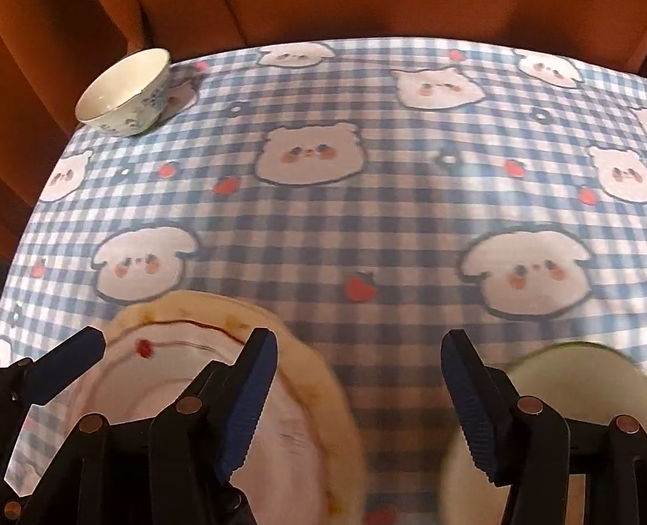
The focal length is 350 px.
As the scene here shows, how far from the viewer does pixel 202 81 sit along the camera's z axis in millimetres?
393

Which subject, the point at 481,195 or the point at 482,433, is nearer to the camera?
the point at 482,433

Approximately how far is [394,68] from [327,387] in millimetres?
351

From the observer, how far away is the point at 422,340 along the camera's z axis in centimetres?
22.8

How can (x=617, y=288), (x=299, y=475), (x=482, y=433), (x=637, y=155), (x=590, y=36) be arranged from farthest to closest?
(x=590, y=36) > (x=637, y=155) > (x=617, y=288) > (x=299, y=475) > (x=482, y=433)

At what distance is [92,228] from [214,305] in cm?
21.3

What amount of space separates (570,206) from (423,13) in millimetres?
300

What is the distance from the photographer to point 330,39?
40.3 cm

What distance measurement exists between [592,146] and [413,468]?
0.360 m

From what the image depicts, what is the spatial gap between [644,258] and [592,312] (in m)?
0.094

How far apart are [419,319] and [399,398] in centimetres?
5.7

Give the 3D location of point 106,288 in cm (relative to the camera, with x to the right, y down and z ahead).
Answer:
(-20.1, 2.5, 27.8)

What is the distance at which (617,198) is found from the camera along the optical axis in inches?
9.92

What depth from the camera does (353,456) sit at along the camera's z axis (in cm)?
16.3

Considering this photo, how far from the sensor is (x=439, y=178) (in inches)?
11.15

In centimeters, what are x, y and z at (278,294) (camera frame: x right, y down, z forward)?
(-3.3, 2.4, 25.5)

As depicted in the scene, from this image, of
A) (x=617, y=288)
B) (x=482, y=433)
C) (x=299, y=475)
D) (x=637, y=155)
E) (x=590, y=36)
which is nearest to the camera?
(x=482, y=433)

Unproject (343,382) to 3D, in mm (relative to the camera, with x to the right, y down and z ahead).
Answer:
(12, 80, 223)

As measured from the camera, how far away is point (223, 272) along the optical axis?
269 millimetres

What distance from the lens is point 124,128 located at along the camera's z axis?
1.041ft

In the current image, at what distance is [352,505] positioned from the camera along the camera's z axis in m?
0.151

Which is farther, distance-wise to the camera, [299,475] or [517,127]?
[517,127]

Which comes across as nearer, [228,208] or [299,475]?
[299,475]
